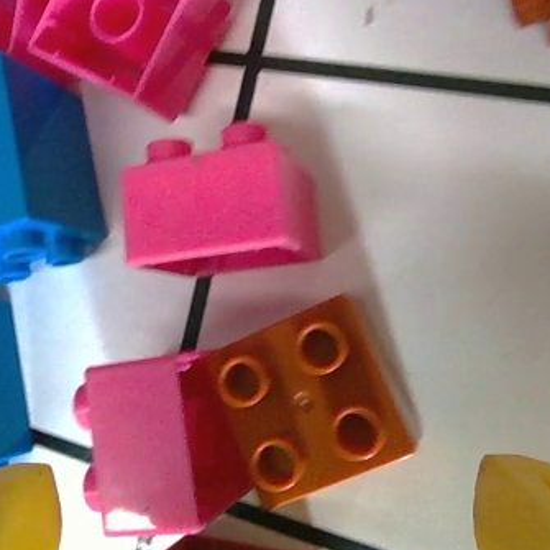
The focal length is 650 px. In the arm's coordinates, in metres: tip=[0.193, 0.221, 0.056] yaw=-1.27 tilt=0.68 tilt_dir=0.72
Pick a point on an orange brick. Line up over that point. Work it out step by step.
Orange brick: pixel (307, 394)
Spot straight below the gripper: (306, 467)
Offset right in the image ≈ 0.001 m
Offset up in the image ≈ 0.013 m
Image right, in the arm's axes = (cos(yaw), sin(yaw)) = (cos(-1.27), sin(-1.27)) = (0.296, -0.955)
Image up, in the arm's axes = (-sin(yaw), cos(yaw)) = (0.955, 0.296)
Move = offset right · image right + offset up · image up = 0.001 · (0.296, -0.955) + 0.013 · (0.955, 0.296) = (0.013, 0.003) m
New position = tip + move = (0.193, 0.221) + (0.013, 0.003) = (0.206, 0.224) m
Distance to move = √(0.013² + 0.003²) = 0.013 m
Lined up to begin with (within 0.02 m)? 0.013 < 0.02, so yes
